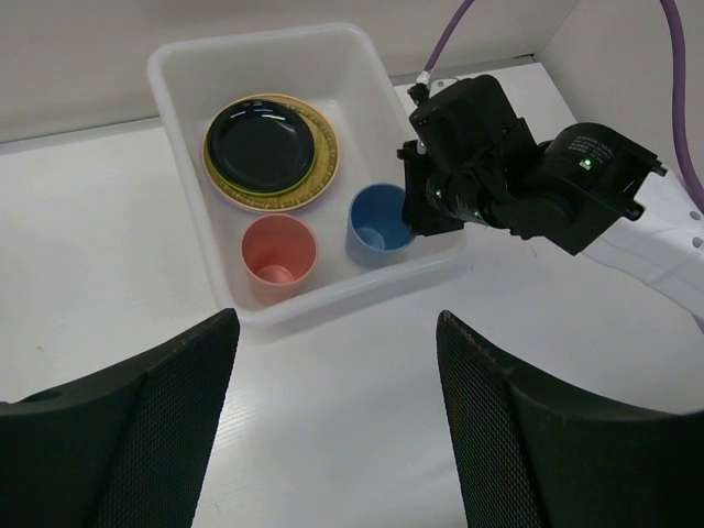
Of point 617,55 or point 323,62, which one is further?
point 617,55

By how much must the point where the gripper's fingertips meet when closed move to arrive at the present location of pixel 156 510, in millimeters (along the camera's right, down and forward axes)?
(-35, 35, -59)

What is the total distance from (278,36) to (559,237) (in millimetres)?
479

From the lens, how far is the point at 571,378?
641 millimetres

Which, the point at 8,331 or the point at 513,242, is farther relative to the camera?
the point at 513,242

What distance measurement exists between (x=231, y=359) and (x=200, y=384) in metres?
0.029

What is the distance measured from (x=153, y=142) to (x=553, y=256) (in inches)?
25.76

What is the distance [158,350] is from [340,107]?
67.7 cm

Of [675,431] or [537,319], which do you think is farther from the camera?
[537,319]

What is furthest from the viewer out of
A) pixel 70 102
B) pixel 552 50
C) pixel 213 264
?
pixel 552 50

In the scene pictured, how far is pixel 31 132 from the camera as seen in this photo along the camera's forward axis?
1.987 ft

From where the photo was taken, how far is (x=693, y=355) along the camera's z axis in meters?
0.697

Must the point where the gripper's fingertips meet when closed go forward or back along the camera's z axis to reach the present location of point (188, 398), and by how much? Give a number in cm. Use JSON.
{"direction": "back", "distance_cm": 4.3}

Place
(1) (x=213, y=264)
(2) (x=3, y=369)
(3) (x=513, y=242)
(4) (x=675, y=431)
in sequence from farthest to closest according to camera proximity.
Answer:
(3) (x=513, y=242) > (2) (x=3, y=369) > (1) (x=213, y=264) > (4) (x=675, y=431)

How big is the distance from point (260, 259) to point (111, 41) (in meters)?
0.324

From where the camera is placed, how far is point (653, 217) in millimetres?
276

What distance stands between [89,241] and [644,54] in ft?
2.954

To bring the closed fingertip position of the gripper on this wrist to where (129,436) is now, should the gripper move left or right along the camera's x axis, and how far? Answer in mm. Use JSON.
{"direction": "left", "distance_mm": 35}

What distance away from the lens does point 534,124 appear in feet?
2.648

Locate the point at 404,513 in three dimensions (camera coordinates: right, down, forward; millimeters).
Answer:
(65, 306, 536)

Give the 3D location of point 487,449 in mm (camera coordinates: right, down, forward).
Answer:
(29, 39, 93)

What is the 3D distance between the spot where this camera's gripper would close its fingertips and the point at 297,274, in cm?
41.6

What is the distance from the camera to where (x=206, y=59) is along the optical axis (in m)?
0.574

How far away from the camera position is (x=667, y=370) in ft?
2.227

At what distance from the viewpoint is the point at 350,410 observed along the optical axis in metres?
0.565

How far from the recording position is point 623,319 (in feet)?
2.279

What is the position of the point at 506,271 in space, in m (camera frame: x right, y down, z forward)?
(0.244, 0.005, 0.683)
